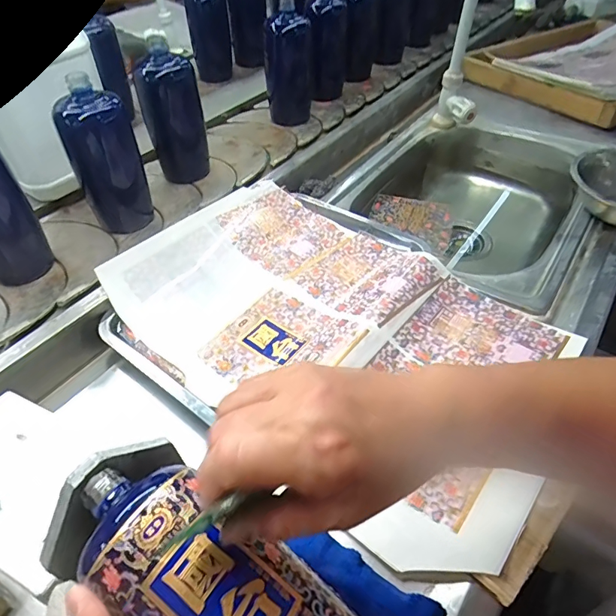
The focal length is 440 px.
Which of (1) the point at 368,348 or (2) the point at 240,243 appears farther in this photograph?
(2) the point at 240,243

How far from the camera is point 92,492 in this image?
0.26 m

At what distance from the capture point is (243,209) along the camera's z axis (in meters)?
0.63

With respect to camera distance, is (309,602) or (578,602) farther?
(578,602)

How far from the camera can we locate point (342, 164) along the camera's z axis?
0.84 meters

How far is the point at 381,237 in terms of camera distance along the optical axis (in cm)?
59.1

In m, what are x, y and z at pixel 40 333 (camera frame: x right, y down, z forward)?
(-0.287, 0.027, 0.475)

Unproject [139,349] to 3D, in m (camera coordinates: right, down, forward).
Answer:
(-0.183, 0.045, 0.481)

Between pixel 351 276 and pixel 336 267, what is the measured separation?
0.087ft

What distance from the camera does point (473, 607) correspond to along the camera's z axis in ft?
1.03

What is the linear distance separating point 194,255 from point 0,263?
0.22 meters

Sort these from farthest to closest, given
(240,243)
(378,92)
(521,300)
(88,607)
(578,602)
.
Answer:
(378,92), (240,243), (521,300), (578,602), (88,607)

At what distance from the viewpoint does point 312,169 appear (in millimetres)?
729

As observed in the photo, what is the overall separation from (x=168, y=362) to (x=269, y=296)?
14.0cm

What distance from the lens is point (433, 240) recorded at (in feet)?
2.27

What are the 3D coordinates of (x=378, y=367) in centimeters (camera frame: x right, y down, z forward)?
(7.1, 6.1, 45.1)

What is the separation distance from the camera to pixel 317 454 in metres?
0.18

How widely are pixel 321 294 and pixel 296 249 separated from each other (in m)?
0.09

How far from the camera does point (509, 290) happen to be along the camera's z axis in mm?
532

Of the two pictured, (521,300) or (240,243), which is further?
(240,243)

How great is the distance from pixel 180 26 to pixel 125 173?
81.1cm

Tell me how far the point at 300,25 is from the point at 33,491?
2.478ft

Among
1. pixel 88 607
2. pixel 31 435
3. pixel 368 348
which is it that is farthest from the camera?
pixel 368 348
